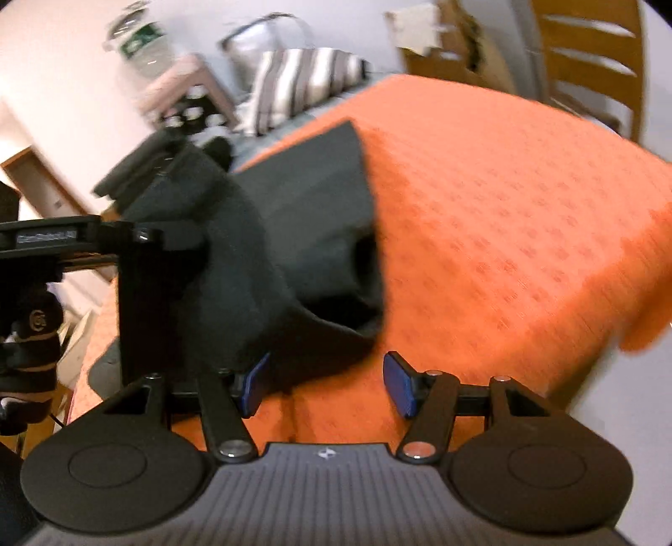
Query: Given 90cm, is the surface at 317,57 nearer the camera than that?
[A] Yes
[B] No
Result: A
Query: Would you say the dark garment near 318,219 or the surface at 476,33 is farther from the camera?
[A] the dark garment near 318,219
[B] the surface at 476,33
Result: B
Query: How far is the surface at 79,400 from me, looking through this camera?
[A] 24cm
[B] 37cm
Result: B
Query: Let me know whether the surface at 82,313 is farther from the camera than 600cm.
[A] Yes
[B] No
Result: B
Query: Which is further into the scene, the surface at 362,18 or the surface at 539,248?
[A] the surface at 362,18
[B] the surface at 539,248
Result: A
